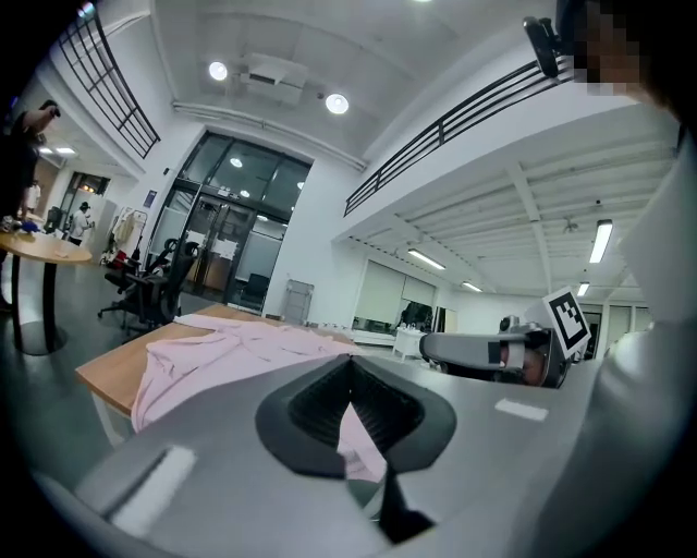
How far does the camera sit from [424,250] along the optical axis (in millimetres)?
3542

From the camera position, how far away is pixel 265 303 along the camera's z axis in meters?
3.644

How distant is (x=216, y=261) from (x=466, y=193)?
16.737ft

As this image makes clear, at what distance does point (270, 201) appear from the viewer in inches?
157.27

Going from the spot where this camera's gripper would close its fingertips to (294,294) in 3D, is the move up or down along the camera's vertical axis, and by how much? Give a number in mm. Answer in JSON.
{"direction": "down", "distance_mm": 406}

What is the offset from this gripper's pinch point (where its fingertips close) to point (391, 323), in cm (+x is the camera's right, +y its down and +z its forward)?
(149.8, 153.3, 517.1)

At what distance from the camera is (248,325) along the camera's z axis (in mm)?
779

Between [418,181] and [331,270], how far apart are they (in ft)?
10.183

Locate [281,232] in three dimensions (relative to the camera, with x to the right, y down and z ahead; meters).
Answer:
(-1.731, -1.153, 4.147)

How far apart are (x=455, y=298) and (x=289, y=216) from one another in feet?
22.067

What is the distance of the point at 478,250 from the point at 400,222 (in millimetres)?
1818

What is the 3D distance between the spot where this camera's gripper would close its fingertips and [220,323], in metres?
0.853

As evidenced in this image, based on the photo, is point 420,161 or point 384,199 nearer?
point 420,161

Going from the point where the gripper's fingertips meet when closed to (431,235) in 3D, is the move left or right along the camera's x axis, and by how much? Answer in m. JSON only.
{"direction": "right", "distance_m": 1.671}

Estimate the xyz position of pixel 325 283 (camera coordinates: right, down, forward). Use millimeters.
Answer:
(-557, 211, 4246)

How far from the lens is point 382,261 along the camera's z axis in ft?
16.355

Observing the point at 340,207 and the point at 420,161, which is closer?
the point at 420,161

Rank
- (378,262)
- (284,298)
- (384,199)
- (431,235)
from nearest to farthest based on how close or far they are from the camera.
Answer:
(384,199) < (431,235) < (284,298) < (378,262)

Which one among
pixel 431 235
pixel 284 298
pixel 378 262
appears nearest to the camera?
pixel 431 235

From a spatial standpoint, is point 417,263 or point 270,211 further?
point 417,263

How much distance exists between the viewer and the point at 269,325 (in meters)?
0.909

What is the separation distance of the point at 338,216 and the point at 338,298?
88.33 inches

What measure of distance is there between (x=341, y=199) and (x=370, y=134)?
82.38 inches

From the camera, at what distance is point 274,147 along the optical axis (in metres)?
3.755

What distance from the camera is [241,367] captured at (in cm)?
41.5

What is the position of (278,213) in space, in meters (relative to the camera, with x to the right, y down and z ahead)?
(-1.797, -1.657, 4.003)

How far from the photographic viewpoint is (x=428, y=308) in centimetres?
591.2
